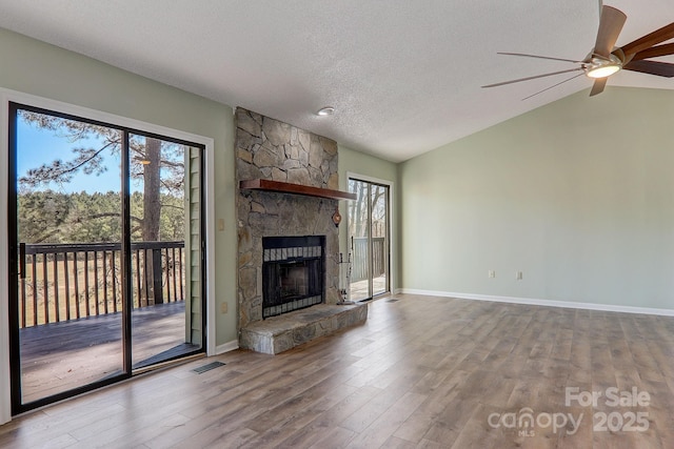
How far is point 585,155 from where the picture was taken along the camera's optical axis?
5770 millimetres

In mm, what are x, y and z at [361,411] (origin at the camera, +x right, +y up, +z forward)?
(167, -1268, 2535)

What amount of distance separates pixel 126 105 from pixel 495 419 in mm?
3603

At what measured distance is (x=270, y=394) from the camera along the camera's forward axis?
2.81m

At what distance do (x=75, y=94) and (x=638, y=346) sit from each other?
5655 millimetres

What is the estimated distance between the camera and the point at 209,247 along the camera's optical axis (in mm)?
3717

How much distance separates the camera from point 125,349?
311cm

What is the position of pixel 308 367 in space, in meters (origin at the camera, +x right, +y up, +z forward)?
(-0.26, -1.29, 3.37)

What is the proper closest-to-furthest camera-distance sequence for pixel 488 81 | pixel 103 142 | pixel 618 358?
pixel 103 142 → pixel 618 358 → pixel 488 81

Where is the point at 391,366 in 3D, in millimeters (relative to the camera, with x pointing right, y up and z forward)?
(487, -1278, 3369)

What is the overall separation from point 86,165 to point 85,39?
91cm

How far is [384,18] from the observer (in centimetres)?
292

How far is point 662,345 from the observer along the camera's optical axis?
3926mm

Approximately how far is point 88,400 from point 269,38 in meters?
3.01

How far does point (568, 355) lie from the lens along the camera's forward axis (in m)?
3.63

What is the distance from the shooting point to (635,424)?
2.38 metres

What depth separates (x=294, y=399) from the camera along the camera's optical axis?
8.98ft

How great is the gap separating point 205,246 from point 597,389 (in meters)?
3.56

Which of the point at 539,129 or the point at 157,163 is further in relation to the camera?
the point at 539,129

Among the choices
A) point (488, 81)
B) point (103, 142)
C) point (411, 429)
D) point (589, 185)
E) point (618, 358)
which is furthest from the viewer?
point (589, 185)

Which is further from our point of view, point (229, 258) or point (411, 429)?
point (229, 258)

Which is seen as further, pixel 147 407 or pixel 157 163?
pixel 157 163

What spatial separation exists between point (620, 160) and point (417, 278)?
3683mm
